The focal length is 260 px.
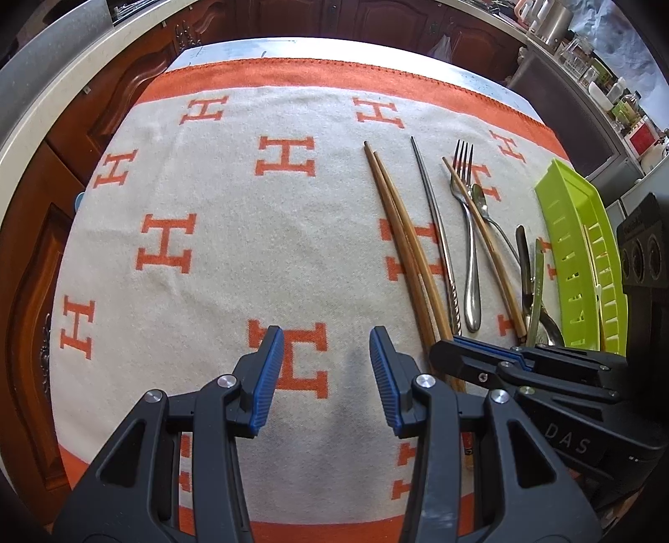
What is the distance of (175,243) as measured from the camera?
155 millimetres

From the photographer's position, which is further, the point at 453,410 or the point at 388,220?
the point at 388,220

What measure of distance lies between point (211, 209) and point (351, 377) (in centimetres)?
14.4

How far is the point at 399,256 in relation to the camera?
0.551 ft

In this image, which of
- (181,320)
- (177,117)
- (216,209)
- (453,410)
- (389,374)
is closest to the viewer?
(453,410)

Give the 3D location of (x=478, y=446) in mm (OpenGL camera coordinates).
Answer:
(51, -62, -58)

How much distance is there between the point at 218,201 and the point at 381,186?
119mm

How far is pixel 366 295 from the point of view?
0.514 feet

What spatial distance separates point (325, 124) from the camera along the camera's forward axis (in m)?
0.205

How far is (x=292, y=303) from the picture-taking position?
15.0 centimetres

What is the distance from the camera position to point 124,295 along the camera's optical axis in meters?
0.137

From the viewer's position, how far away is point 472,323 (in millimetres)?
155

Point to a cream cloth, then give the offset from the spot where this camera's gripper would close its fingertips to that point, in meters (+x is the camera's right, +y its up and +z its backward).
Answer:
(234, 267), offset (-0.058, 0.031, -0.023)

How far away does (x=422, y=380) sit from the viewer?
0.077 metres

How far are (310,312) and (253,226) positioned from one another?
0.068 m

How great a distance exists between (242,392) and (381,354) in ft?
0.183

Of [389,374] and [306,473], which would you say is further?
[306,473]

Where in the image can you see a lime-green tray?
(579, 234)

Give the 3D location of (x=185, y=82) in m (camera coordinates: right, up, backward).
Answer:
(-0.176, 0.223, -0.223)
